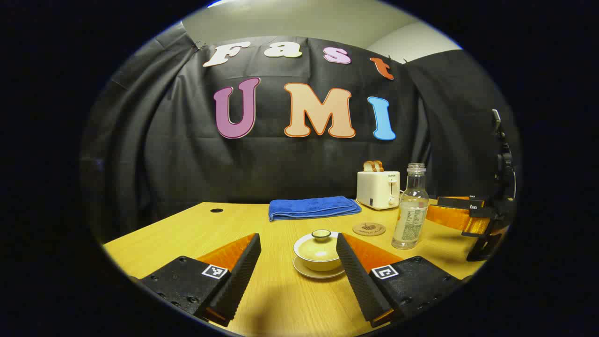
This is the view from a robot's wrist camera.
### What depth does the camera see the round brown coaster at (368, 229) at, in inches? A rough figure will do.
13 inches.

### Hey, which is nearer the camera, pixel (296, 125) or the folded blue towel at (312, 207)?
The folded blue towel at (312, 207).

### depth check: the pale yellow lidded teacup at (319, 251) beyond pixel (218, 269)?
Yes.

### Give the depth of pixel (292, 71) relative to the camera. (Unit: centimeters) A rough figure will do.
63 centimeters.

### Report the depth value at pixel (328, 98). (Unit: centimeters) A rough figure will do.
65 centimeters.

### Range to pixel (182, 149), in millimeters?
553 millimeters.

